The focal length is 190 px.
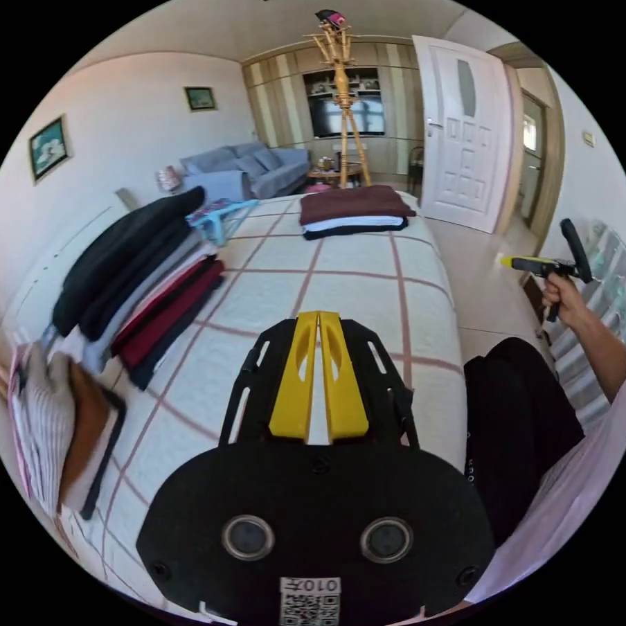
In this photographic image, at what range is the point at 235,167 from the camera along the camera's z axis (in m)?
1.96

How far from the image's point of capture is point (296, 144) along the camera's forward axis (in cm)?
263.7

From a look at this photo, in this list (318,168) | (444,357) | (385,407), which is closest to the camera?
(385,407)

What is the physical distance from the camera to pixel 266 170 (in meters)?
2.39

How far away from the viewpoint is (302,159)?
2573mm

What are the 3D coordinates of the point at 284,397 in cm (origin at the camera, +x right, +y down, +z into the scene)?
(-1.1, 3.3, 7.1)

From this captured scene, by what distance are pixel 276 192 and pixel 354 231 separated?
198.6cm

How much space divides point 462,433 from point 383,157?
3.61 meters

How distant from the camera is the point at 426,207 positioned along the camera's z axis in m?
1.67

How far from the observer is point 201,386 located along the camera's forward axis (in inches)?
10.97

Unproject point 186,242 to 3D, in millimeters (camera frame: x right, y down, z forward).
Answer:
(-235, -133, 302)

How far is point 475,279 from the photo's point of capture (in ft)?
3.72

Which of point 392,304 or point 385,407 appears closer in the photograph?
point 385,407

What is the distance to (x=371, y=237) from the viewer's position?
486 millimetres

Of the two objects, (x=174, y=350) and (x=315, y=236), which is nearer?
(x=174, y=350)

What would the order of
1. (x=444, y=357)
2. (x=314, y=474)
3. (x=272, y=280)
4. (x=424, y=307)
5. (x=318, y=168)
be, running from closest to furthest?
(x=314, y=474) < (x=444, y=357) < (x=424, y=307) < (x=272, y=280) < (x=318, y=168)

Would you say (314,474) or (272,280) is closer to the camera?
(314,474)

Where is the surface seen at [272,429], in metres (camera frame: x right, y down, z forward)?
(-0.014, 0.042, 0.061)

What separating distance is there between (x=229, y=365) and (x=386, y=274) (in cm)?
35.1

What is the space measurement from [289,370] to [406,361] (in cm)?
23.3

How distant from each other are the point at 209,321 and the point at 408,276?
0.43 meters

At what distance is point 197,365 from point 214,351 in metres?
0.04

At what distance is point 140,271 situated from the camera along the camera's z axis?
23.9 centimetres
